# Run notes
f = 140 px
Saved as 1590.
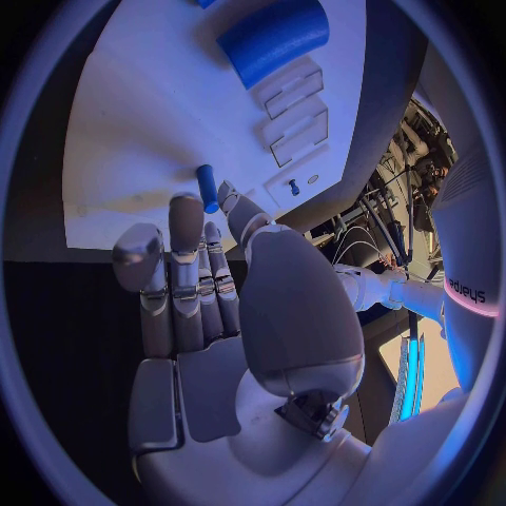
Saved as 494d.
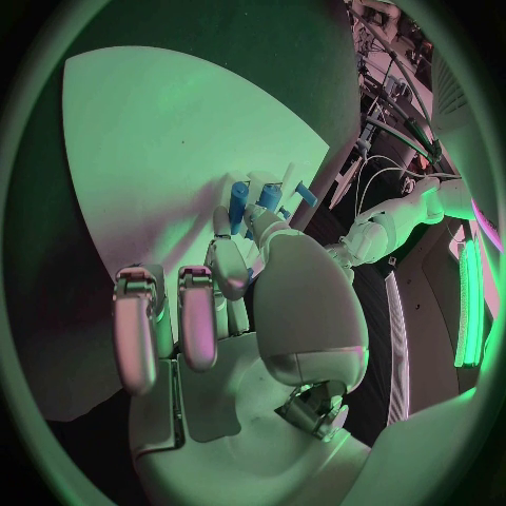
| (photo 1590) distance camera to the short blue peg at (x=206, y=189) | 12 centimeters |
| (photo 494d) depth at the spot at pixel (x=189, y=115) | 6 centimeters |
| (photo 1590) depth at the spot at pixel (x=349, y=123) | 14 centimeters |
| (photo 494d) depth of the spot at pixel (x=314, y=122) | 16 centimeters |
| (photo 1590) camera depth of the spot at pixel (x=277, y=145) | 13 centimeters |
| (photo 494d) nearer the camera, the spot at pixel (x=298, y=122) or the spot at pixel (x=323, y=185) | The spot at pixel (x=298, y=122) |
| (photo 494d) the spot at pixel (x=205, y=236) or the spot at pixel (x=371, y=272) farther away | The spot at pixel (x=371, y=272) |
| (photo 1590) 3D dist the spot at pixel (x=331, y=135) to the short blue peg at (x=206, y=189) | 18 centimeters |
